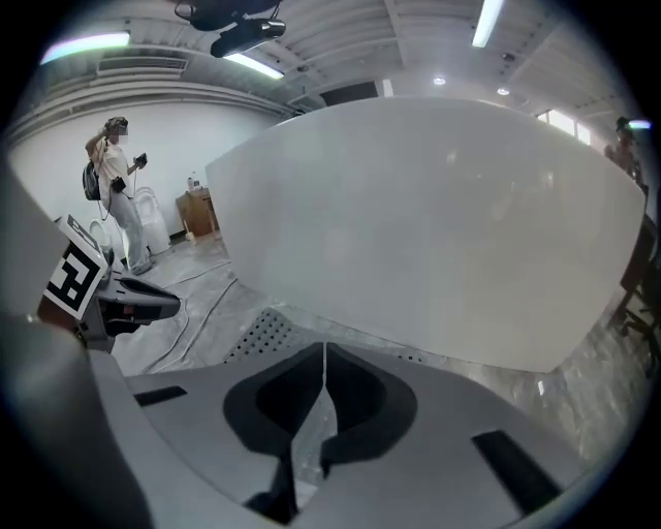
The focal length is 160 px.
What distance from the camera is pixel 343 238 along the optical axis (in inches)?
13.81

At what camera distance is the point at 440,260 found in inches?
10.44

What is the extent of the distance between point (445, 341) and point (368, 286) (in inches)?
10.08

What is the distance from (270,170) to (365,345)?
21.33 inches

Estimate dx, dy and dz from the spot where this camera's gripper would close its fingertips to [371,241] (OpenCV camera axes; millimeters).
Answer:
(98, -107, 215)

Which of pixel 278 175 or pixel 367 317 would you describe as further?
pixel 367 317

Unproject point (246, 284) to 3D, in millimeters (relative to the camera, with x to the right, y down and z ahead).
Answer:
(-394, 86, 698)

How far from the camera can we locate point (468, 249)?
0.23 metres

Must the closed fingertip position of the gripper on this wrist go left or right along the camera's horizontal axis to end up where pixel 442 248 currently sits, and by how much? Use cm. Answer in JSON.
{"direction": "right", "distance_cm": 22.1}

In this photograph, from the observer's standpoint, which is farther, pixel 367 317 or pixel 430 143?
pixel 367 317

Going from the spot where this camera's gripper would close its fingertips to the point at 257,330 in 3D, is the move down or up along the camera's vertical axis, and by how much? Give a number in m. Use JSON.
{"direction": "down", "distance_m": 0.134}

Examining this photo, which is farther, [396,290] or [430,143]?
[396,290]

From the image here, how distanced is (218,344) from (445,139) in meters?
0.75

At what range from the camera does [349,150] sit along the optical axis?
253 mm

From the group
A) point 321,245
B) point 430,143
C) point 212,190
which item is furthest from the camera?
point 212,190

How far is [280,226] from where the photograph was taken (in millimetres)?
429

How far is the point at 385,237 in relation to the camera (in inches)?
11.89

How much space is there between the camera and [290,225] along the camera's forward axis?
40.8 cm

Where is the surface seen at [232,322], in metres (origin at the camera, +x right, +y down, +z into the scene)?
(-0.352, 0.207, 0.507)

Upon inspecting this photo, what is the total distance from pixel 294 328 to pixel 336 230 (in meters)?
0.33

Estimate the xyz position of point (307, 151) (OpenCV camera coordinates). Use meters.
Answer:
(-0.045, -0.247, 0.288)

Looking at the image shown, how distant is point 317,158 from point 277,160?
116 mm

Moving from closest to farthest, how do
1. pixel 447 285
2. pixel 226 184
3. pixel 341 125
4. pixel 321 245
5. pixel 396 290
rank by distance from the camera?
pixel 341 125, pixel 447 285, pixel 396 290, pixel 321 245, pixel 226 184

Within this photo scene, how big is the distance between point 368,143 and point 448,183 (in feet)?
0.51

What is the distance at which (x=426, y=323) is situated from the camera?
336 millimetres

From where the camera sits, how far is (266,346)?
0.39 metres

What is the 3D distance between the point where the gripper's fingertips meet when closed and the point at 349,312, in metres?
0.35
